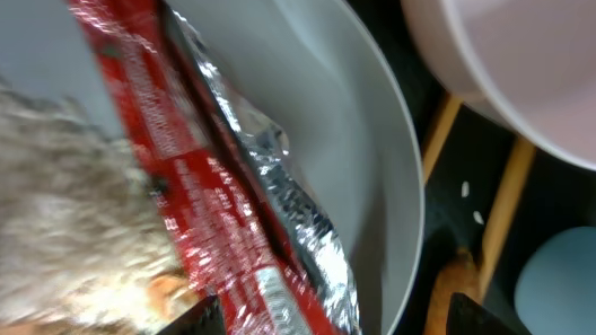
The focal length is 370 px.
Making a two-panel strip of the red wrapper @ (202, 206) and the beige food scraps @ (44, 217) arranged as they are in the photo, which panel goes on the left, the red wrapper @ (202, 206) or the beige food scraps @ (44, 217)?
=> the beige food scraps
A tight bounding box around the beige food scraps @ (44, 217) must grow to also include the red wrapper @ (202, 206). Which side edge has to be pushed outward, the right or left one?
=> right
Which side should I shove the grey-green plate @ (396, 206) from, right or left, so it slides out of the frame across the closer side edge?
=> left
